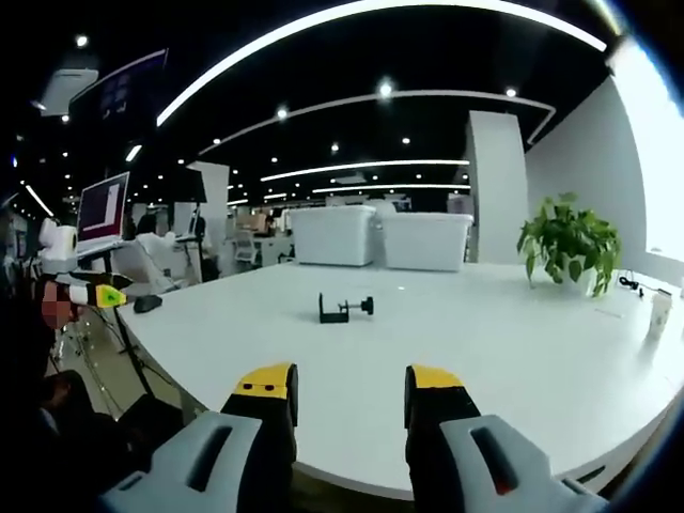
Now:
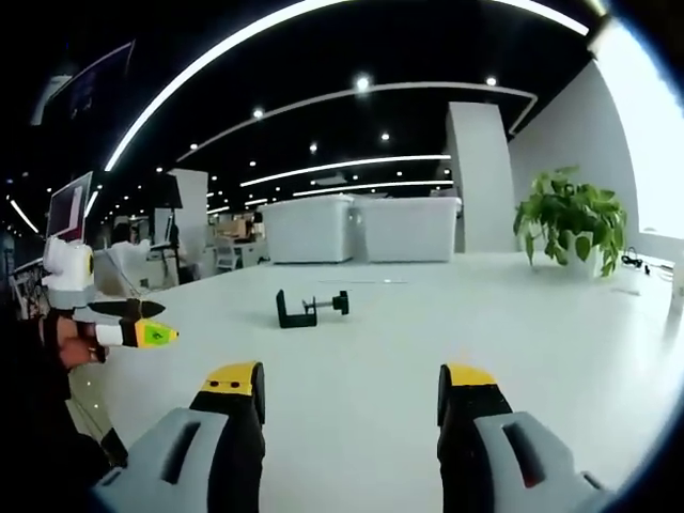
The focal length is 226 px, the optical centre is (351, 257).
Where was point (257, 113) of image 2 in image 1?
[280, 113]
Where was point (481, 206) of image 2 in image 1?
[495, 214]
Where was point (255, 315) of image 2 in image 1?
[297, 312]
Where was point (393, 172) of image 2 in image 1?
[413, 174]
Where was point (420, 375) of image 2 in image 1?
[424, 360]
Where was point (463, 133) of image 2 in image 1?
[481, 141]
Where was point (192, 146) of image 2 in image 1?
[215, 141]
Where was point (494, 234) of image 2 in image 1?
[506, 243]
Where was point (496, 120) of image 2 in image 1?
[514, 130]
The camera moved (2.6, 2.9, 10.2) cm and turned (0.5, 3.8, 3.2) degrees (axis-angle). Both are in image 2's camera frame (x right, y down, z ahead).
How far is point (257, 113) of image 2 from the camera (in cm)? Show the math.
Match in image 1: (280, 113)
Lens distortion: too large to triangulate
Depth: about 271.1 cm
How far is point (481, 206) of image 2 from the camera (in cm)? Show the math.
Match in image 1: (495, 214)
Lens distortion: too large to triangulate
Depth: about 240.1 cm
